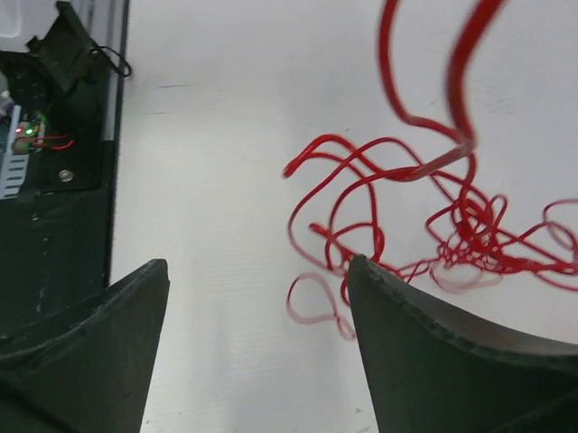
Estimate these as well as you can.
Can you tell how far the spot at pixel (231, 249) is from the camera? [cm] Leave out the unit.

41.2

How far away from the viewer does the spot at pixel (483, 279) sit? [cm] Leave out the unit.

42.1

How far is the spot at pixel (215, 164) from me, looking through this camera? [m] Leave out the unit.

0.451

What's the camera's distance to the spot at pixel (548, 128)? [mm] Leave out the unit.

506

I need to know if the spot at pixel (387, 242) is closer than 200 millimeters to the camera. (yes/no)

No

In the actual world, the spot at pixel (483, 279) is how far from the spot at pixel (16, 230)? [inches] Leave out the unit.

19.8

